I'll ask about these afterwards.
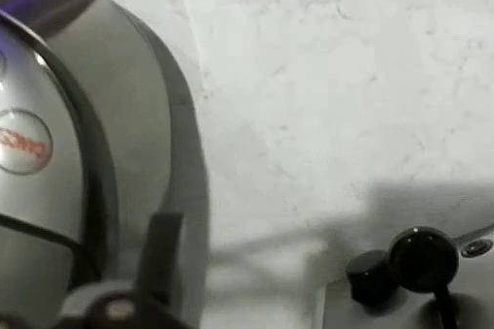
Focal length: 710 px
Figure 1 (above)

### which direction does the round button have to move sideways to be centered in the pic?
right

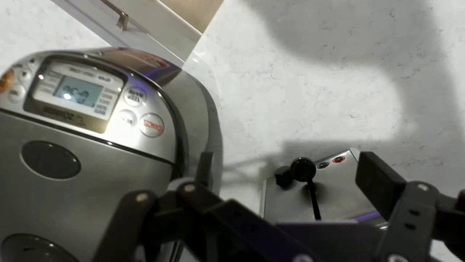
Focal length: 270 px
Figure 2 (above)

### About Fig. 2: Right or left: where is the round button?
left

